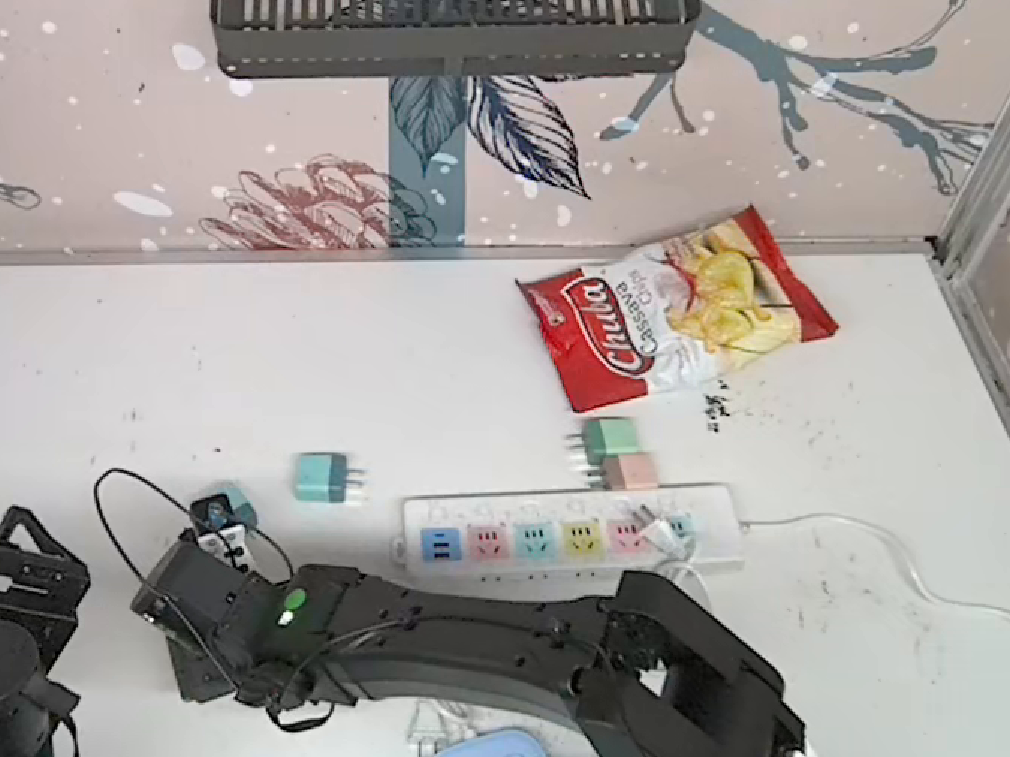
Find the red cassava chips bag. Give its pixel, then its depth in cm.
(663, 317), 111.5 cm
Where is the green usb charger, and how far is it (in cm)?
(602, 437), 104.7 cm
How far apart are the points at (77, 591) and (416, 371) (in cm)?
51.1
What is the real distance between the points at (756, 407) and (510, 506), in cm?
29.4
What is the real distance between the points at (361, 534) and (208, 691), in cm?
23.1
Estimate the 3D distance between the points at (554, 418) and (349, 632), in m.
0.513
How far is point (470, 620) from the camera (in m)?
0.621
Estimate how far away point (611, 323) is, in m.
1.130
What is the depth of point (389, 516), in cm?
102.5
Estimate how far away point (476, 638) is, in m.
0.604
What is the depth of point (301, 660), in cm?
65.6
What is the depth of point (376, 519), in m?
1.020
